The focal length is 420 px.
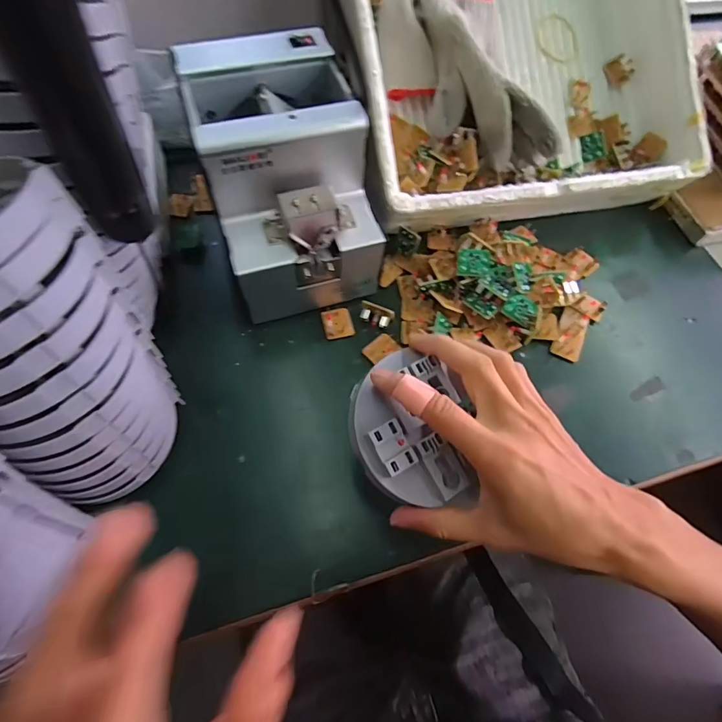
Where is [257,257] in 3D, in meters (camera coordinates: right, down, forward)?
(-0.080, -0.080, 0.322)

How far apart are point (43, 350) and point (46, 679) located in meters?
0.137

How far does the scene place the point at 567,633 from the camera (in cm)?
88.2

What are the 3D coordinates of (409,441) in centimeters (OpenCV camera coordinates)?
(3.0, 5.0, 25.6)

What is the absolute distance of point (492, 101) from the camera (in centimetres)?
38.2

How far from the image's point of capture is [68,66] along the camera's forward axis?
0.587 ft

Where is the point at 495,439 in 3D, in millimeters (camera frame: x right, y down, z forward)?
(74, 43, 227)

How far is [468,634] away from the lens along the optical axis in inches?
15.52

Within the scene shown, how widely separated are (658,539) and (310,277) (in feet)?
0.961

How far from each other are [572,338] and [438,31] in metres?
0.312

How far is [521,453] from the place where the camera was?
0.735 feet

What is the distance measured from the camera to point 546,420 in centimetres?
24.9

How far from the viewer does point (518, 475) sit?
22.2cm

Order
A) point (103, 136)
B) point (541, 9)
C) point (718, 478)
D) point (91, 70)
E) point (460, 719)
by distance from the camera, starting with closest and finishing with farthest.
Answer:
point (91, 70), point (103, 136), point (460, 719), point (541, 9), point (718, 478)

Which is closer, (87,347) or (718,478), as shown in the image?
(87,347)

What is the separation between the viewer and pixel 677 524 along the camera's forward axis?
0.242 meters

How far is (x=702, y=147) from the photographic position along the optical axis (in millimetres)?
402

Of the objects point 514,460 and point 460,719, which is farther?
point 460,719

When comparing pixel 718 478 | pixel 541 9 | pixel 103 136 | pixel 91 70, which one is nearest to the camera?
pixel 91 70

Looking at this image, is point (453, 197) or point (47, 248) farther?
point (453, 197)

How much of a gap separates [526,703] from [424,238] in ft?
1.469

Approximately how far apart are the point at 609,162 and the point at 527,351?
0.249m

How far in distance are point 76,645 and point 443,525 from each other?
0.609 feet
